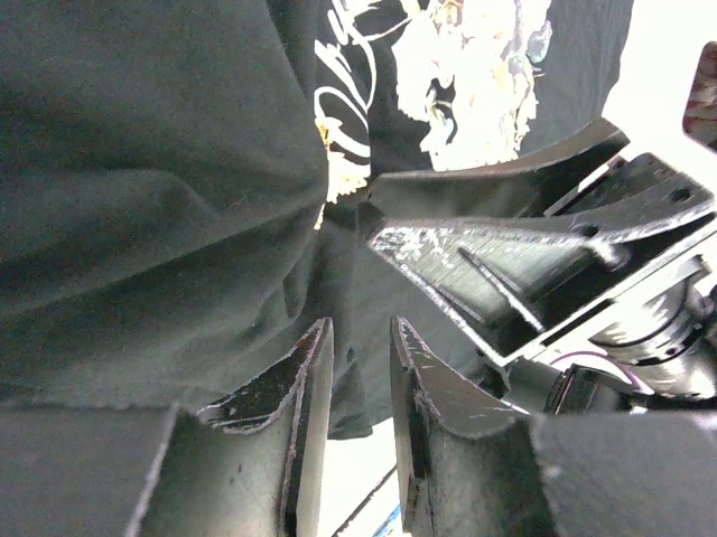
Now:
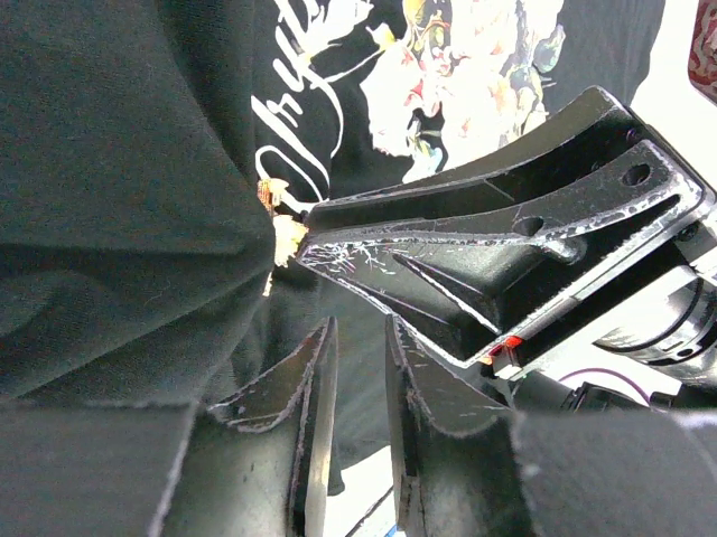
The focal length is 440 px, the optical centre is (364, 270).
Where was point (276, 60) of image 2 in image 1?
[330, 12]
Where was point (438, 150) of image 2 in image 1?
[450, 121]
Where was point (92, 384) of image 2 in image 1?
[170, 290]
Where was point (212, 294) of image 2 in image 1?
[279, 211]
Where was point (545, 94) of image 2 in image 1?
[535, 83]
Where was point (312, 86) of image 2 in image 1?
[353, 42]
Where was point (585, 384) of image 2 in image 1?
[573, 365]
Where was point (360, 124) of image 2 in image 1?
[389, 85]
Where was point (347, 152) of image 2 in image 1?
[377, 109]
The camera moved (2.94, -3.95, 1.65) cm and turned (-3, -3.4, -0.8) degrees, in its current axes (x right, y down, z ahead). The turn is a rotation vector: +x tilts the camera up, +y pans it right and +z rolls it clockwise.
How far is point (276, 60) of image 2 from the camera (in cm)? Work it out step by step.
Match in image 1: (330, 12)
Lens distortion: small
With the camera's turn undone = (330, 12) rotated by (3, 3.4, 0.8) degrees = (359, -20)
Disparity in x = 359 - 276 = 83 px
Pixels from centre = 359 - 364 = -5 px
Depth = (focal length · move right - pixels from centre · move ahead) / disparity = (440 · 2.94 - (-5) · 1.65) / 83 = (1293.6 - (-8.25)) / 83 = 1301.85 / 83 = 15.7 cm
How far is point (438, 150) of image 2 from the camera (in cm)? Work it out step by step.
Match in image 1: (450, 121)
Lens distortion: small
With the camera's turn undone = (450, 121) rotated by (3, 3.4, 0.8) degrees = (482, 94)
Disparity in y = 94 - 150 = -56 px
Pixels from centre = 94 - 270 = -176 px
Depth = (focal length · move down - pixels from centre · move ahead) / disparity = (440 · (-3.95) - (-176) · 1.65) / (-56) = (-1738 - (-290.4)) / (-56) = -1447.6 / (-56) = 25.8 cm
